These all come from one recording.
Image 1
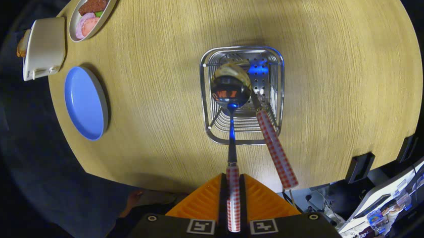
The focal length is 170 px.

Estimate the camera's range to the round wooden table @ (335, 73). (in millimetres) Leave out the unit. 196
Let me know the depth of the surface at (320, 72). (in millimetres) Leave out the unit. 203
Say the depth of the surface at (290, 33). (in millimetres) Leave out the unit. 189
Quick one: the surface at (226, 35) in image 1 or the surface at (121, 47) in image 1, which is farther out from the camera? surface at (121, 47) in image 1
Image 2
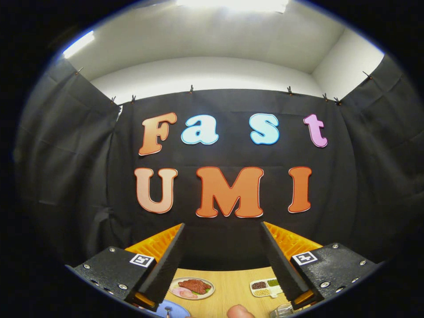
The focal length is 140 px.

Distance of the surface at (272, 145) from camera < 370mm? No.
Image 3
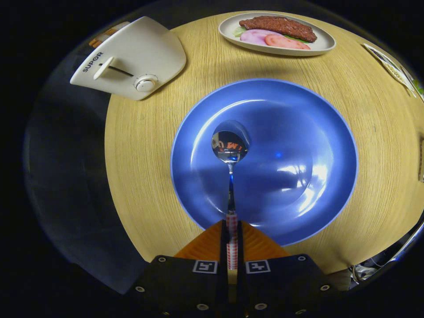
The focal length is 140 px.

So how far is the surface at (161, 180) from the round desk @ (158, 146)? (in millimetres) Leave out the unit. 61
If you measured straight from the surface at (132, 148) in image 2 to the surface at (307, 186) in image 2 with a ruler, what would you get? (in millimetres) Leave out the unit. 1141
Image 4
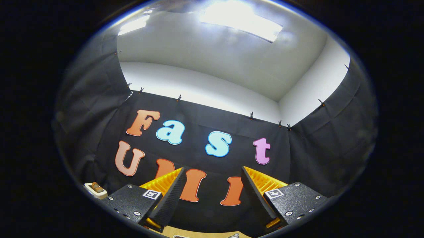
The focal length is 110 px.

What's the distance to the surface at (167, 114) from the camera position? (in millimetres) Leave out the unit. 883
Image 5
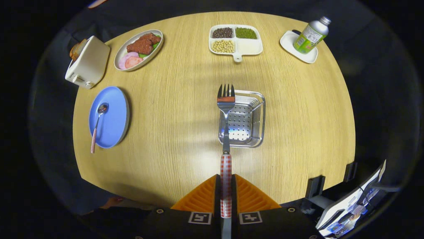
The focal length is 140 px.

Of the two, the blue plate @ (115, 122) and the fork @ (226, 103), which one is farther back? blue plate
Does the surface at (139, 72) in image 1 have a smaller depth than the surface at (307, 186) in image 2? Yes.
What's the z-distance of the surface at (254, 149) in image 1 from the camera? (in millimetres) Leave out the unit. 282
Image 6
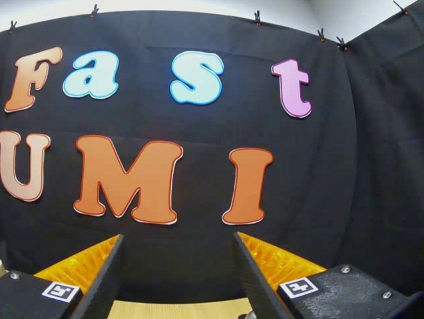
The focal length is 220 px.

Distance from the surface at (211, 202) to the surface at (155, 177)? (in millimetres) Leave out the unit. 201
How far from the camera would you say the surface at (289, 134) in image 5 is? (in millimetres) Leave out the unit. 300
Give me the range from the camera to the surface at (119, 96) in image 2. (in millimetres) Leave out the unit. 1045
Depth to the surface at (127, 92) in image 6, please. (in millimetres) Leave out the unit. 657
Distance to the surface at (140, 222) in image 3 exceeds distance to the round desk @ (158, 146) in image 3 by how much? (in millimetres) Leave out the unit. 44
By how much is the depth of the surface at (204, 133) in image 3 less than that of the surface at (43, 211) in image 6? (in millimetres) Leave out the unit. 432
